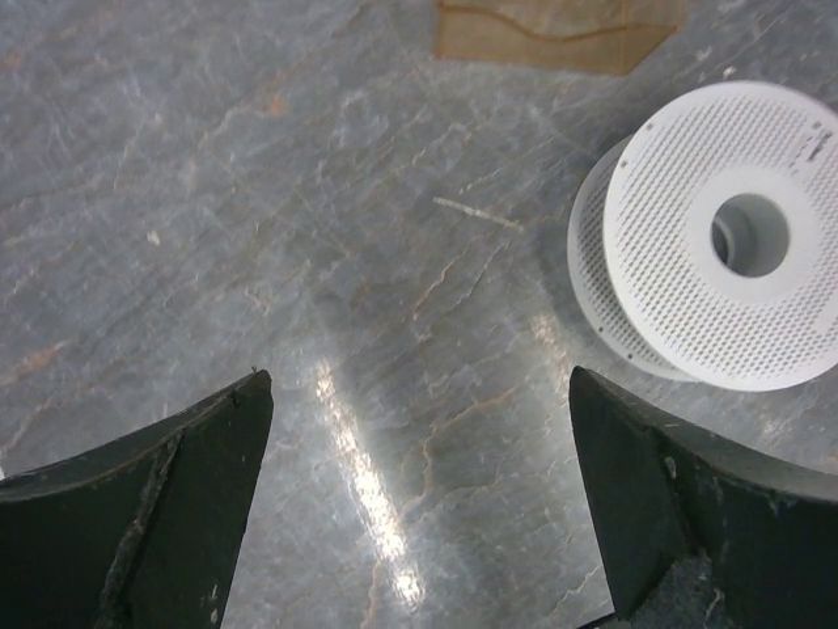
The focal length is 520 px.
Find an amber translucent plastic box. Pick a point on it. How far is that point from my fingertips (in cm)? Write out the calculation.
Where the fingertips would meet: pixel (418, 383), depth ≈ 14.9 cm
Amber translucent plastic box: pixel (597, 36), depth ≈ 33.8 cm
Forward = object depth - fingertip depth = 33.8 - 14.9 = 18.9 cm
Right of the fingertips ≈ 11.6 cm
Down from the fingertips ≈ -20.5 cm
Total distance = sqrt(forward^2 + right^2 + down^2) = sqrt(18.9^2 + 11.6^2 + (-20.5)^2) = 30.2 cm
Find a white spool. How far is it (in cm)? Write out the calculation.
Position in the image: (761, 228)
Edges: (720, 84), (720, 385)
Span in the image = 385 - 84 = 301 px
Actual span ≈ 19.4 cm
Depth = focal length * actual span / span in the image = 520 * 19.4 / 301 = 33.5 cm
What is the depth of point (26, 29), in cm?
35.8
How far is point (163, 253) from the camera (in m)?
0.36
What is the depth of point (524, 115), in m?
0.39
